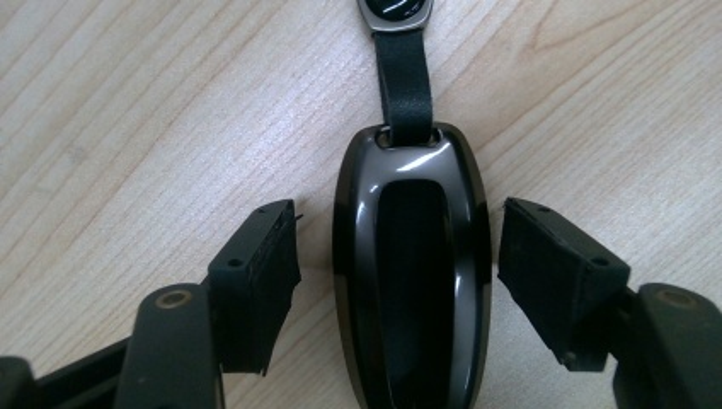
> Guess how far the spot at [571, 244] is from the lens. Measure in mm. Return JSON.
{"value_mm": 69}
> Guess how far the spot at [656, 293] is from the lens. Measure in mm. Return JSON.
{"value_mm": 61}
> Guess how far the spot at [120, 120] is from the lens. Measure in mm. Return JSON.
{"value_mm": 107}
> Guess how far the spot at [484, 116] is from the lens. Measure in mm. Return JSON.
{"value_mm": 105}
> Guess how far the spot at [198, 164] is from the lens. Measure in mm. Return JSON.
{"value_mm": 108}
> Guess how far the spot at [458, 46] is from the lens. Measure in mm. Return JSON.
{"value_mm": 102}
